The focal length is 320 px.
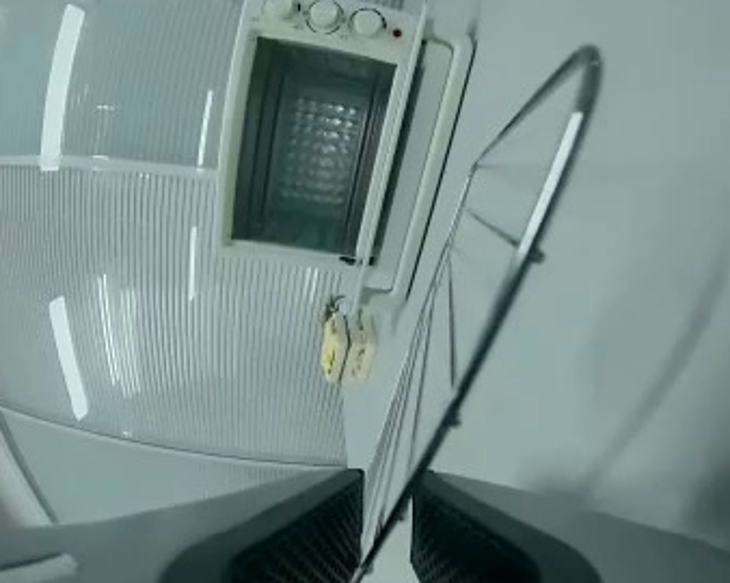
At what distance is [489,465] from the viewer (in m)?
0.155

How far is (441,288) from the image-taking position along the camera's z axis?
0.262 meters

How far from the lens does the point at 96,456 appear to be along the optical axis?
1.174m

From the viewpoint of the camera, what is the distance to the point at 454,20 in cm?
31.4

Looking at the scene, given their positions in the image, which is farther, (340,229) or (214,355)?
(214,355)

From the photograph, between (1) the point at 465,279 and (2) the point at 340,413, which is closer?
(1) the point at 465,279

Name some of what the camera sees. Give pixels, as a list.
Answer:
- rack wire [523, 186]

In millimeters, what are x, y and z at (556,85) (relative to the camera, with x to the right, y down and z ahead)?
(99, -111, 142)

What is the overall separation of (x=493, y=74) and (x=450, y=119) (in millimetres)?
61

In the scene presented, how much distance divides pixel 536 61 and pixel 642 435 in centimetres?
20.5

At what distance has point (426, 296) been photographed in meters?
0.291

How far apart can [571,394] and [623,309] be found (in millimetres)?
40

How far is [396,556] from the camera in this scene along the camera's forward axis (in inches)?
10.71

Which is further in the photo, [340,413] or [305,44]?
[340,413]

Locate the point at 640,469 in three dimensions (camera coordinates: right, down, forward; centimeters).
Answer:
(8.8, 5.6, 7.5)

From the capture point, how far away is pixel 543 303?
0.139 meters

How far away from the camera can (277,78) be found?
581 millimetres

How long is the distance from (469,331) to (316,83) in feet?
2.157
